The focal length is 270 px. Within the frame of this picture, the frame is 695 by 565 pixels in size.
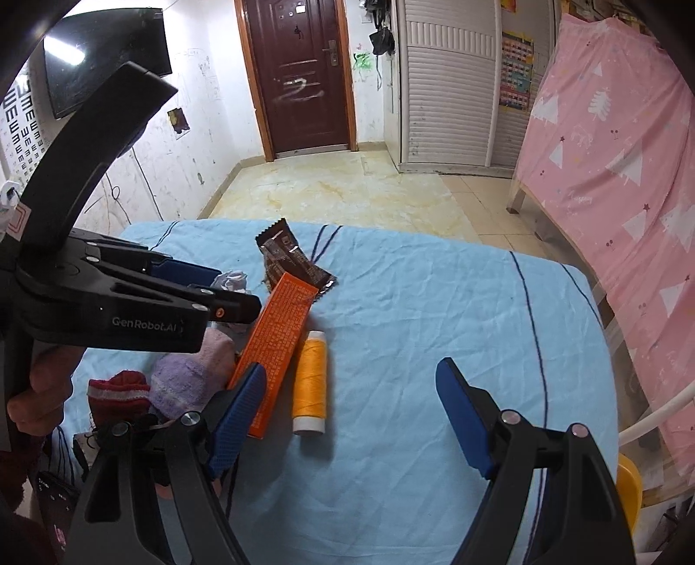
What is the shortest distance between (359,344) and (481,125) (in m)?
2.175

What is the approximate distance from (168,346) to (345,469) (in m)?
0.097

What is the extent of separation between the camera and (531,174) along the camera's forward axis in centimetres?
118.9

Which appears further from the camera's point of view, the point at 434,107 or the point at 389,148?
the point at 389,148

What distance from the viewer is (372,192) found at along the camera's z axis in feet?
5.664

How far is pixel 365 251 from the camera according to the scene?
20.8cm

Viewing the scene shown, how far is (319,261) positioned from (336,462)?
142 millimetres

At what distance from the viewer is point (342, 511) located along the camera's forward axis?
96 millimetres

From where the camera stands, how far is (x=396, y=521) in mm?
91

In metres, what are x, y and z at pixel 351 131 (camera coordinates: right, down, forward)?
(0.023, -1.533, 2.142)

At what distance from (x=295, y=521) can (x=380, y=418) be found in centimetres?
7.1

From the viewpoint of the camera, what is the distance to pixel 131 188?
919 millimetres

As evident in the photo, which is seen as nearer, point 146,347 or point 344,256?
point 146,347

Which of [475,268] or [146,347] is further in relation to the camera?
[475,268]

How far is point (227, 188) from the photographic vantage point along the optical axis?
2.022 m

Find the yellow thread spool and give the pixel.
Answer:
[309, 383]

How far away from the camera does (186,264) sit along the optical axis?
0.159 metres

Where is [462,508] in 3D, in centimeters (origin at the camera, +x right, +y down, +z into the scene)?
(5.5, 10.3, 9.0)
